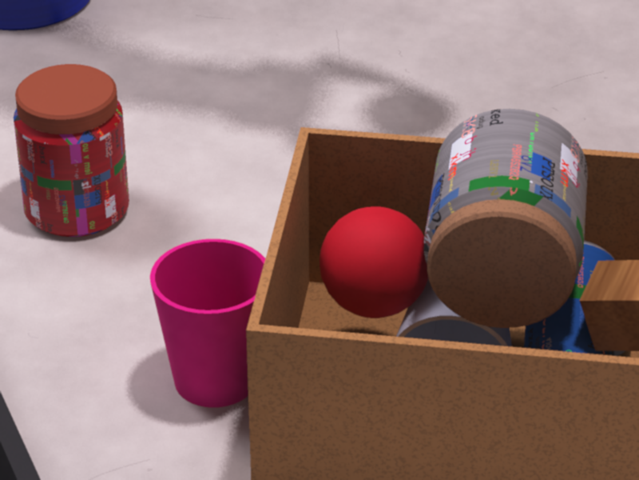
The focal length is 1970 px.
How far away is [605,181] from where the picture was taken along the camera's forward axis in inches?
47.71

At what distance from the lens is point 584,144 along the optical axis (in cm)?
142.4

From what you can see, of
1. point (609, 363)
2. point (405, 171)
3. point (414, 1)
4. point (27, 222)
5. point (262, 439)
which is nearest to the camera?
point (609, 363)

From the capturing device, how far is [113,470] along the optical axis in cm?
115.4

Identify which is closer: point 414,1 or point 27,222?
point 27,222

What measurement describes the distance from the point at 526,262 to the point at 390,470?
0.142 metres

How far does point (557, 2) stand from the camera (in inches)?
62.45

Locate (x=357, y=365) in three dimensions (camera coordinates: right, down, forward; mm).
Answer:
(21, 68, 1072)

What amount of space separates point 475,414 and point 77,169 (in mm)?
355

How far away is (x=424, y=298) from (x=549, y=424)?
5.27 inches

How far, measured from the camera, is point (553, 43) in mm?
1536

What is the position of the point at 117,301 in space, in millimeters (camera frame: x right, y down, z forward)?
(-131, 40, 1280)

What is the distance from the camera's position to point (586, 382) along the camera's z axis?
3.467ft

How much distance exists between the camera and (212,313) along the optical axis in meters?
1.140

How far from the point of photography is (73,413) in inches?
47.00

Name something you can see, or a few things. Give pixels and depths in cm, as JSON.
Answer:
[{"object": "cup", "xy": [207, 335], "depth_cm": 115.3}, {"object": "ball", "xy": [374, 262], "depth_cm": 114.7}]

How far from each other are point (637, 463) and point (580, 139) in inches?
15.56

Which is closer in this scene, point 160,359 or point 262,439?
point 262,439
